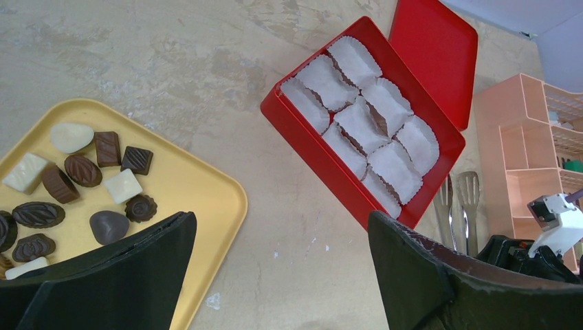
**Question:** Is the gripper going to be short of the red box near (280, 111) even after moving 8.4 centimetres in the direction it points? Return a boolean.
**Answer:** true

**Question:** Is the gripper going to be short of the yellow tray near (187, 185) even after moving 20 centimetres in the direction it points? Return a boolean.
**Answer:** false

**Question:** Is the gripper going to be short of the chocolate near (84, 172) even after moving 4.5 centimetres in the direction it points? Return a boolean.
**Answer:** true

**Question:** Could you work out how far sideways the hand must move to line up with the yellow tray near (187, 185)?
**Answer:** 11.4 centimetres left

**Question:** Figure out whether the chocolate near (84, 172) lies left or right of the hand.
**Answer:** left

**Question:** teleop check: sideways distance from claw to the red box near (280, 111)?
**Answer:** 1.1 centimetres left

